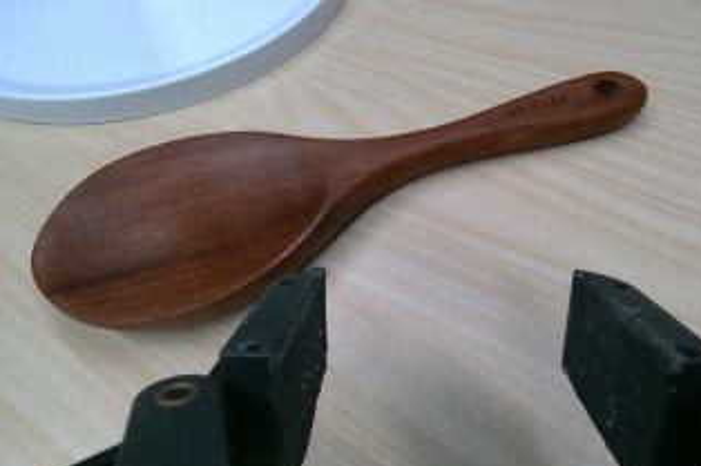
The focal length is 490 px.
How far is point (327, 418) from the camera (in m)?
0.128
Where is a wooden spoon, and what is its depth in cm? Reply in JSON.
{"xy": [206, 215], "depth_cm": 15.6}
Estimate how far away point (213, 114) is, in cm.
20.1
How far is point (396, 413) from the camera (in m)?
0.128
